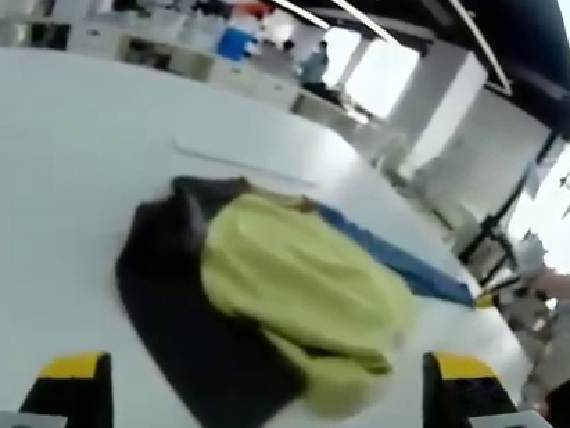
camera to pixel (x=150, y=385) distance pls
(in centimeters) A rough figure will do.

Roughly 16 cm.

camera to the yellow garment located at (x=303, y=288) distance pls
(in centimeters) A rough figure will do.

Roughly 27 cm.

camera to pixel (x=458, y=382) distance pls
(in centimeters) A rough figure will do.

Roughly 8 cm.

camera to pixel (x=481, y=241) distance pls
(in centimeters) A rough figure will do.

Roughly 87 cm.

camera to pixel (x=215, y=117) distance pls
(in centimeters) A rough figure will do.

Roughly 66 cm.

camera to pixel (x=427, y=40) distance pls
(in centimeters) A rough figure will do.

Roughly 402 cm.

